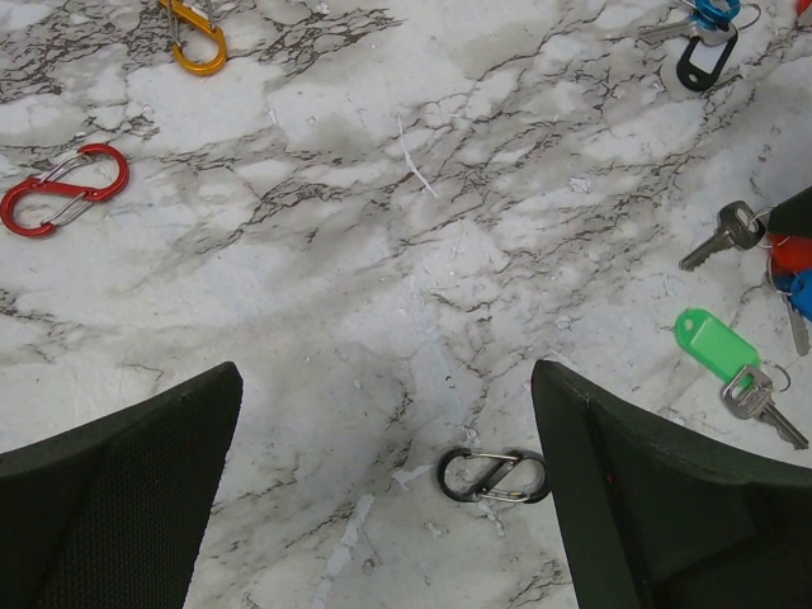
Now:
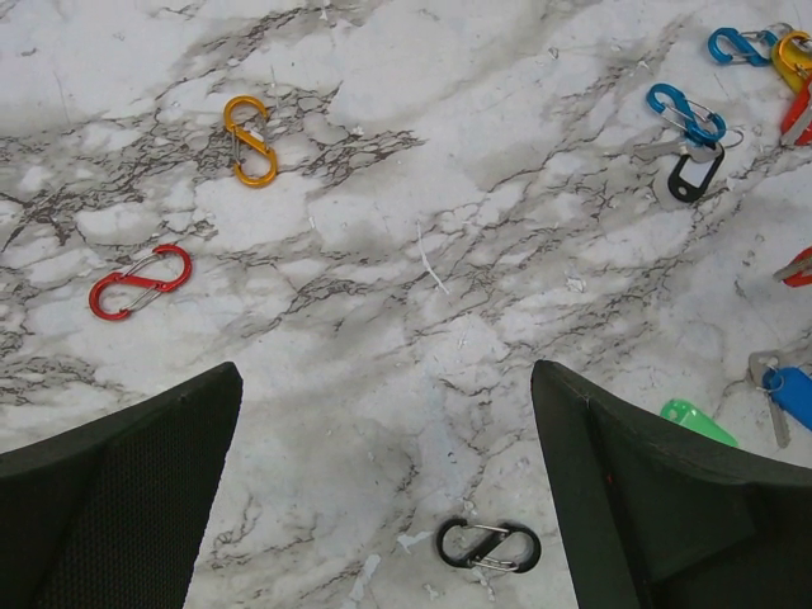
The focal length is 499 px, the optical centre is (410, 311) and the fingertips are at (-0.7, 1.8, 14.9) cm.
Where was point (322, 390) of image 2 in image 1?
[297, 311]
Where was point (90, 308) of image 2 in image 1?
[3, 224]
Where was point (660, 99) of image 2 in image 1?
out of view
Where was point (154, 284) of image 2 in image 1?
[82, 192]
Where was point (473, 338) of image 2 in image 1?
[468, 246]
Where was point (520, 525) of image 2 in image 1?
[528, 452]
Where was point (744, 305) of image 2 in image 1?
[760, 204]
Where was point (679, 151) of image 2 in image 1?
[688, 33]
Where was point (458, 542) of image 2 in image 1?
[461, 474]
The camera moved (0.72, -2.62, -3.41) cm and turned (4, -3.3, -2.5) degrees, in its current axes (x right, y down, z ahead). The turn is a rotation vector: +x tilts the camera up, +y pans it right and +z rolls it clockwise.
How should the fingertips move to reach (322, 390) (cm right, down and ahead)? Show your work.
Same point in image 1: (297, 311)
Lens distortion: small
Corrected for the turn = (297, 311) rotated by (-4, 3.3, 2.5) degrees = (326, 341)
Parallax in y = 341 - 390 = -49 px
Pixels from centre = 341 - 311 = 30 px
Depth = (focal length * move down - pixels from centre * move ahead) / parallax = (499 * (-2.62) - 30 * (-3.41)) / (-49) = (-1307.38 - (-102.3)) / (-49) = -1205.08 / (-49) = 24.6 cm
Right of the camera = (x - centre x) * depth / focal length = (322 - 410) * 24.6 / 499 = -4.3 cm
Down from the camera = (y - centre y) * depth / focal length = (390 - 311) * 24.6 / 499 = 3.9 cm
Offset = (right, down, depth) - fingertips = (-4.3, 3.9, 24.6) - (-0.7, 1.8, 14.9) = (-3.6, 2.1, 9.7) cm
Between the fingers? no
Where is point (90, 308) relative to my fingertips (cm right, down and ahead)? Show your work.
Same point in image 1: (3, 224)
Lens distortion: small
Corrected for the turn = (3, 224) rotated by (-4, 3.3, 2.5) degrees = (56, 246)
Parallax in y = 246 - 308 = -62 px
Pixels from centre = 246 - 311 = -65 px
Depth = (focal length * move down - pixels from centre * move ahead) / parallax = (499 * (-2.62) - (-65) * (-3.41)) / (-62) = (-1307.38 - 221.65) / (-62) = -1529.03 / (-62) = 24.7 cm
Right of the camera: about -16.0 cm
Down from the camera: about -0.1 cm
Offset = (right, down, depth) - fingertips = (-16.0, -0.1, 24.7) - (-0.7, 1.8, 14.9) = (-15.3, -1.9, 9.8) cm
Between the fingers? no
